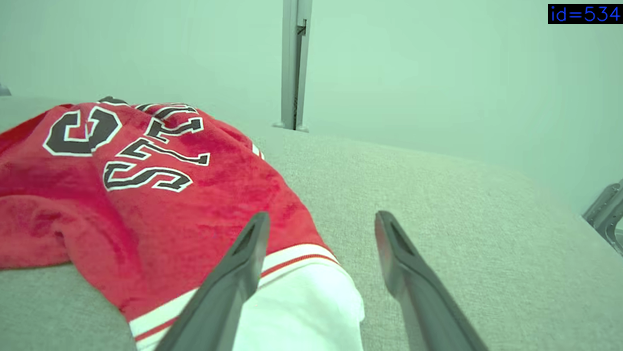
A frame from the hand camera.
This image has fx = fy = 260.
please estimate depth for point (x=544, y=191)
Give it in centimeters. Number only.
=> 37.7
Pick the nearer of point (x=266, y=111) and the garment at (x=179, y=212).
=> garment at (x=179, y=212)
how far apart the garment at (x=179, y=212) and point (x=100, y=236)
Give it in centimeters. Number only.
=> 6.3
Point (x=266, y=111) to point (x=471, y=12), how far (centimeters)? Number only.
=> 55.2
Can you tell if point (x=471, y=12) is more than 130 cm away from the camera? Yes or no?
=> no
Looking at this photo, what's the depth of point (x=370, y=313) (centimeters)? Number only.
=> 17.5
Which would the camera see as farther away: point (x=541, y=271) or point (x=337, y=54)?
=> point (x=337, y=54)
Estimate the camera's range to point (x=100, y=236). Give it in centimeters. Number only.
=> 18.4
